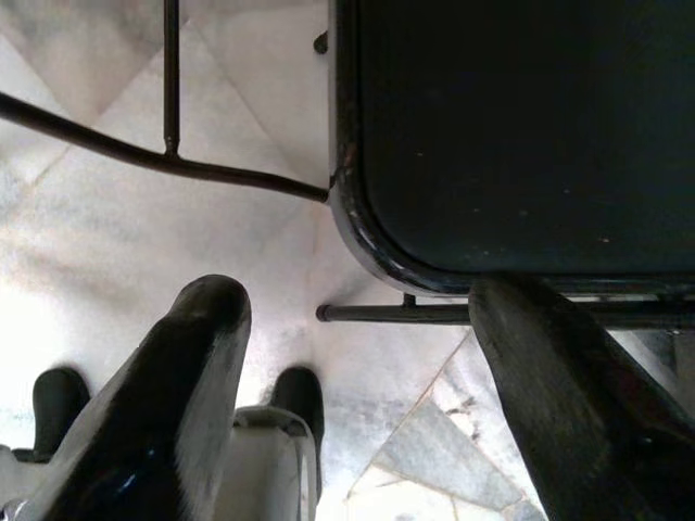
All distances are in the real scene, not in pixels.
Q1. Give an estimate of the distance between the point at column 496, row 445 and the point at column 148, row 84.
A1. 29.4 in.

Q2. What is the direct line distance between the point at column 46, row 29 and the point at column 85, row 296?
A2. 16.5 in.

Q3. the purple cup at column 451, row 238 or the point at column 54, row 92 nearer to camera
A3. No purple cup in this image.

